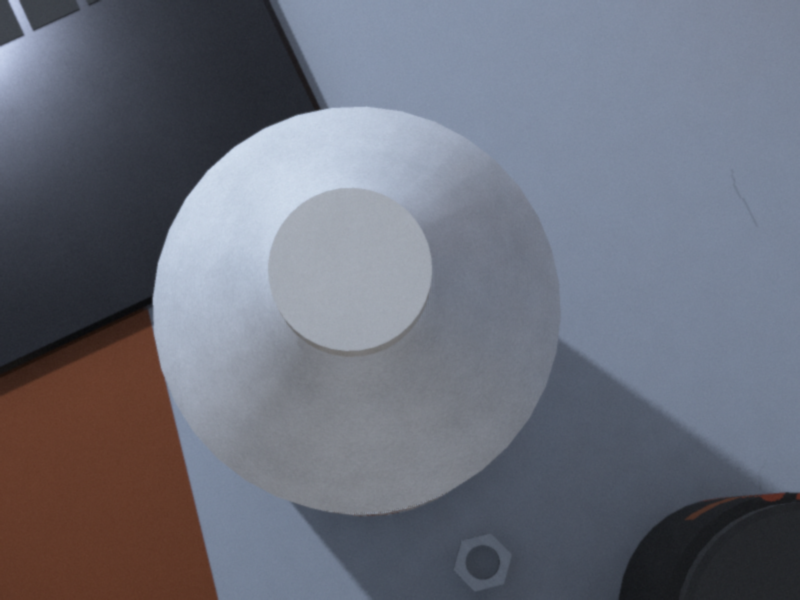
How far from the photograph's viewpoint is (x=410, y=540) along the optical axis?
73.7 centimetres

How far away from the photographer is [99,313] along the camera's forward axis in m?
0.731

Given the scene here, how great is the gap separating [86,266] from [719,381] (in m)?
0.201

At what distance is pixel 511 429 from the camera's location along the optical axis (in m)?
0.505

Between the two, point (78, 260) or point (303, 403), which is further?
point (78, 260)

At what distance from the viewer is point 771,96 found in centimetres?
75.1

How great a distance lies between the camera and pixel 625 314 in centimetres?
74.4

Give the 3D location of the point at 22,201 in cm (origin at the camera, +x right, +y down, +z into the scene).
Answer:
(-11.7, -3.1, 73.5)

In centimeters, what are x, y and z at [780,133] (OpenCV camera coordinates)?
(12.0, -5.3, 74.9)

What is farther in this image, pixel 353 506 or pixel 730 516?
pixel 730 516

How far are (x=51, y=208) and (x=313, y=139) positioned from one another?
9.98 inches

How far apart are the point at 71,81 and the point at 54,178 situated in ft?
0.101

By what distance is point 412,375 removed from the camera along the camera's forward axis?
0.466 meters

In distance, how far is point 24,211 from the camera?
73.4cm

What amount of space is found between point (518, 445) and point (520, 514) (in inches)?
0.85

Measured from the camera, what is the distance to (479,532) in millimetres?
737

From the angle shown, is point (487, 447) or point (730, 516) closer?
point (487, 447)
